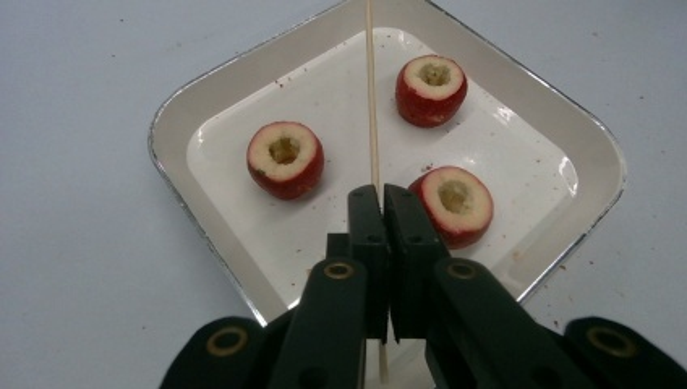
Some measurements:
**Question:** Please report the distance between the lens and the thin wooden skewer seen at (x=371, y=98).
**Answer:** 16.5 cm

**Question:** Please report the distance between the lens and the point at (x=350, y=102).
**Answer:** 16.8 cm

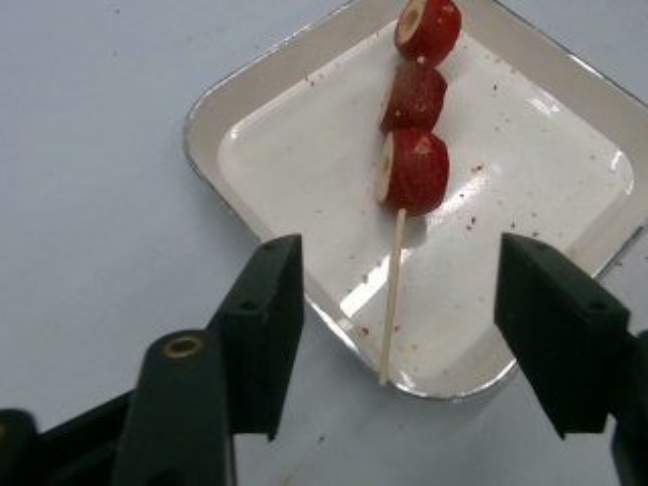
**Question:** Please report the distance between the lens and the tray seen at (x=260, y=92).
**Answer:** 18.8 cm

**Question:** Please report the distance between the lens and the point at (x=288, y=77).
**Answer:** 19.3 cm

